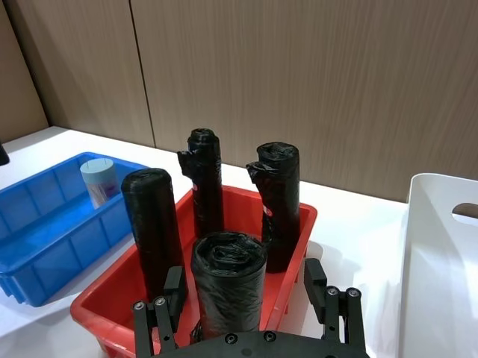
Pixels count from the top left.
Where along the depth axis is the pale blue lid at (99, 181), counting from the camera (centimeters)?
44.9 cm
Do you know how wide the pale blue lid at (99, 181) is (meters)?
0.046 m
